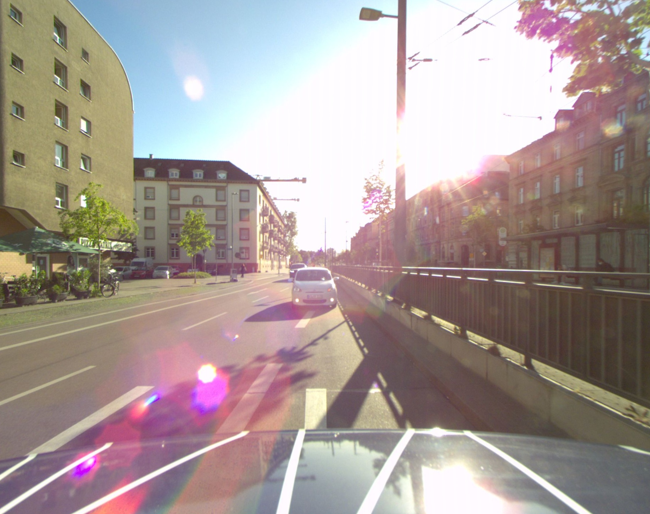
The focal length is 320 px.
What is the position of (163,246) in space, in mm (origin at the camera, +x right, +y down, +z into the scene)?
(-26156, -1669, 49993)

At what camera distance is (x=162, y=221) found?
5002 centimetres

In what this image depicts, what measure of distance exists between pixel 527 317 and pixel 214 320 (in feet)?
29.4

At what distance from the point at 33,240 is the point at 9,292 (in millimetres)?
2535

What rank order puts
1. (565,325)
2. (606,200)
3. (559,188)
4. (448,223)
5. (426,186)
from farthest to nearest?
(426,186) → (448,223) → (559,188) → (606,200) → (565,325)

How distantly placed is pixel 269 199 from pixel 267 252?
11100 mm

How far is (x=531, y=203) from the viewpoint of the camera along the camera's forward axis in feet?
136

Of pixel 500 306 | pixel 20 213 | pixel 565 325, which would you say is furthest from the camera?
pixel 20 213

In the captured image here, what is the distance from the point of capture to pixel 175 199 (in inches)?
1989

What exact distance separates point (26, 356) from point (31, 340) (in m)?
1.95

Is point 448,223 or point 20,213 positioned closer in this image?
point 20,213

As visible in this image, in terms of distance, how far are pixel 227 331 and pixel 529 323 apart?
23.2 feet

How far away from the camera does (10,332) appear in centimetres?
886

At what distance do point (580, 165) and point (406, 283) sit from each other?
37178 millimetres

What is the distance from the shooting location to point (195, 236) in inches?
1075

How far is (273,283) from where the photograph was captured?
2928cm

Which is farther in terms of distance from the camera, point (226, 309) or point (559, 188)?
point (559, 188)

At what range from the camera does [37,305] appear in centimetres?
1300

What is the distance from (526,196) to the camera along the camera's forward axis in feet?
140

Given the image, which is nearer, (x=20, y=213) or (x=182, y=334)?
(x=182, y=334)

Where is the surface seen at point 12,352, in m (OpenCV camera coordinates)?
(-6.90, 2.11, 6.52)

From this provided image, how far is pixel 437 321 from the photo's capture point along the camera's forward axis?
18.9ft

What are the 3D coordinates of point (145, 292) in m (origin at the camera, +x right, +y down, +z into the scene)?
(-11.24, 2.23, 19.21)
